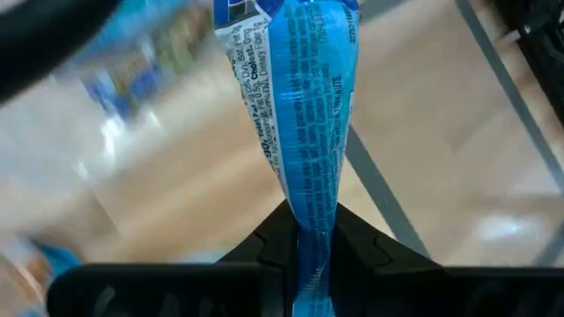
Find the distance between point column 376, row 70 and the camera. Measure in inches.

Close to 12.8 inches.

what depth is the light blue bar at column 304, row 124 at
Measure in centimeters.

I'd estimate 7.0 centimeters.

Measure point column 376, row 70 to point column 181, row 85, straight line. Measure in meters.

Estimated: 0.214 meters.

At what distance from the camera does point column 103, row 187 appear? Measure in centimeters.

I'd say 22.0 centimeters.

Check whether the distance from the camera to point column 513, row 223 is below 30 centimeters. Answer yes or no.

No.

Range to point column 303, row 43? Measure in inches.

It's about 2.5 inches away.

